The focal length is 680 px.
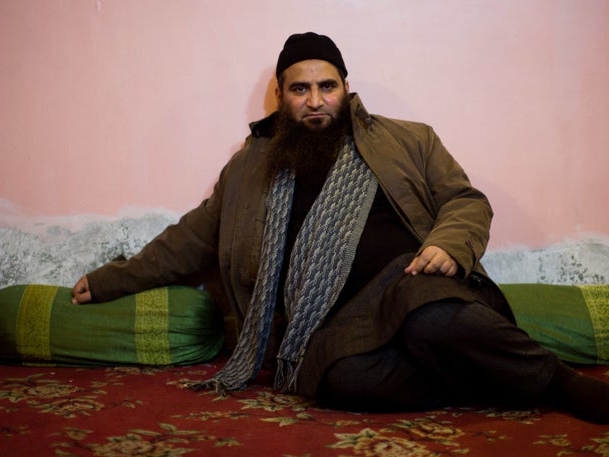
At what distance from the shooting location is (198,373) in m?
2.71

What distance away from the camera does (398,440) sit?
1.73 metres

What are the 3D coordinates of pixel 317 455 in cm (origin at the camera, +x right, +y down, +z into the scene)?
(3, 55, 163)

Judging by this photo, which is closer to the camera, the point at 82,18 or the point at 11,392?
the point at 11,392

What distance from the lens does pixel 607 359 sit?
8.85 feet

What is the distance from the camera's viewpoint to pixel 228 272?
273 cm

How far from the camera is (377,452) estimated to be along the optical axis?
164cm

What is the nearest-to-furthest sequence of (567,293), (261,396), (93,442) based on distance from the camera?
1. (93,442)
2. (261,396)
3. (567,293)

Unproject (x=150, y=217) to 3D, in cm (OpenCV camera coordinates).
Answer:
(-72, -5, 317)

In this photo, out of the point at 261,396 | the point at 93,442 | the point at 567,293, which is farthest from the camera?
the point at 567,293

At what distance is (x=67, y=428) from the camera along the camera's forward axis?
6.13 ft

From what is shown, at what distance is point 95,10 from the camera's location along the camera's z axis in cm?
314

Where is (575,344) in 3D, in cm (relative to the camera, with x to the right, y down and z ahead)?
(109, 47, 270)

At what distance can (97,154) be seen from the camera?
317cm

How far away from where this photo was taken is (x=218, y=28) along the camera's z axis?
3.12m

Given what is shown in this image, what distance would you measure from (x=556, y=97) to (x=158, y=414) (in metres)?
2.25

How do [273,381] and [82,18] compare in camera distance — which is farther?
[82,18]

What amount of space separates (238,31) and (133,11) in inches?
19.4

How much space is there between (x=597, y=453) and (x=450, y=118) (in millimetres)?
1846

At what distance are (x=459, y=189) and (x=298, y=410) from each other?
3.45 ft

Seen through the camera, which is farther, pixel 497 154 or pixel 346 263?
pixel 497 154

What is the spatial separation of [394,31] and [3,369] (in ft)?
7.27

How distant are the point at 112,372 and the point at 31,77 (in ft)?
4.75
